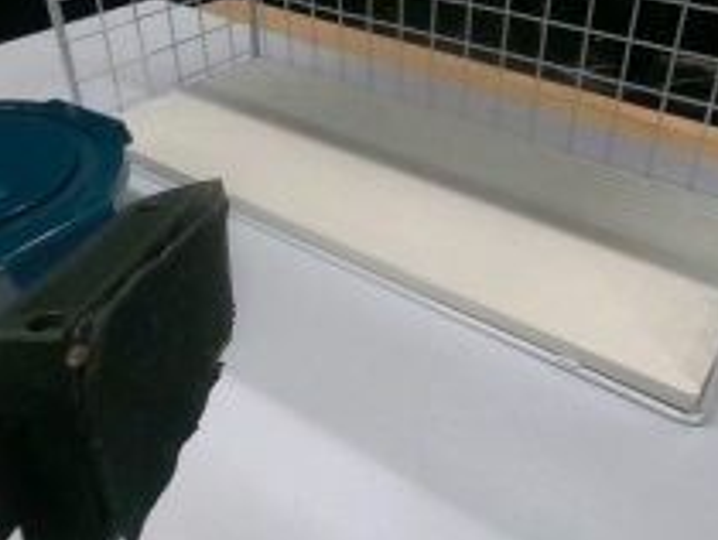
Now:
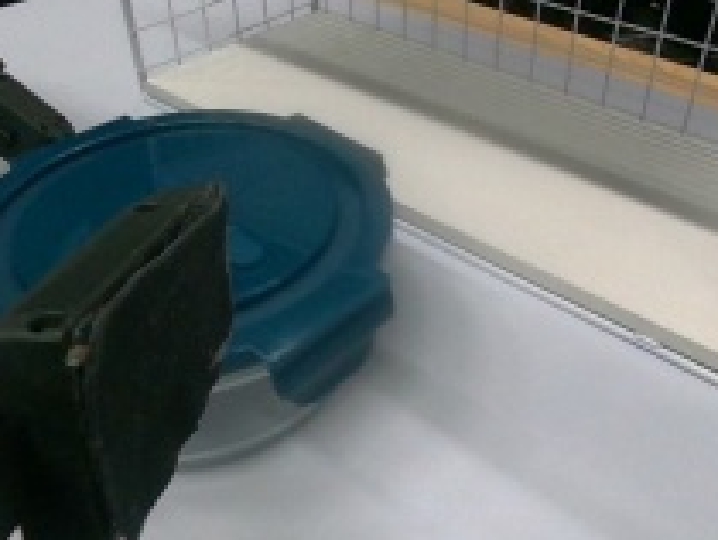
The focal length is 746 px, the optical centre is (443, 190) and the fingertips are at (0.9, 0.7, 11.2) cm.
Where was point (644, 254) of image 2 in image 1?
[567, 281]
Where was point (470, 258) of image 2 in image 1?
[400, 289]
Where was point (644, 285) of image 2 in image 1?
[566, 309]
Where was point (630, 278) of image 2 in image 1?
[553, 304]
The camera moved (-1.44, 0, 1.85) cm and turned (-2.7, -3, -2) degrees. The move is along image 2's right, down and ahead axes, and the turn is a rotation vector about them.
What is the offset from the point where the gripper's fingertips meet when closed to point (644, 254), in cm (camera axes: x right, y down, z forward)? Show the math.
In image 1: (567, 281)
Lens distortion: small
Without the rotation = (567, 281) rotated by (2.7, 3, 2) degrees = (604, 251)
Parallax in x = 604 − 644 = -40 px
Pixels from centre = 604 − 443 = 161 px
Depth = (focal length × move right − pixels from centre × move ahead) ÷ parallax = (746 × (-1.44) − 161 × 1.85) ÷ (-40) = (-1074.24 − 297.85) ÷ (-40) = -1372.09 ÷ (-40) = 34.3 cm
Right of the camera = (x − centre x) × depth ÷ focal length = (644 − 443) × 34.3 ÷ 746 = 9.2 cm
Down from the camera = (y − centre y) × depth ÷ focal length = (254 − 190) × 34.3 ÷ 746 = 2.9 cm
Offset = (right, down, depth) − fingertips = (9.2, 2.9, 34.3) − (0.9, 0.7, 11.2) = (8.3, 2.2, 23.1) cm
Between the fingers? no
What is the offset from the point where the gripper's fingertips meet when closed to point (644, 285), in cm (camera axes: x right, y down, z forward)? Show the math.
In image 1: (566, 309)
Lens distortion: small
Without the rotation = (566, 309) rotated by (2.7, 3, 2) degrees = (602, 279)
Parallax in x = 602 − 644 = -42 px
Pixels from centre = 602 − 443 = 159 px
Depth = (focal length × move right − pixels from centre × move ahead) ÷ parallax = (746 × (-1.44) − 159 × 1.85) ÷ (-42) = (-1074.24 − 294.15) ÷ (-42) = -1368.39 ÷ (-42) = 32.6 cm
Right of the camera = (x − centre x) × depth ÷ focal length = (644 − 443) × 32.6 ÷ 746 = 8.8 cm
Down from the camera = (y − centre y) × depth ÷ focal length = (285 − 190) × 32.6 ÷ 746 = 4.2 cm
Offset = (right, down, depth) − fingertips = (8.8, 4.2, 32.6) − (0.9, 0.7, 11.2) = (7.9, 3.5, 21.4) cm
Between the fingers? no
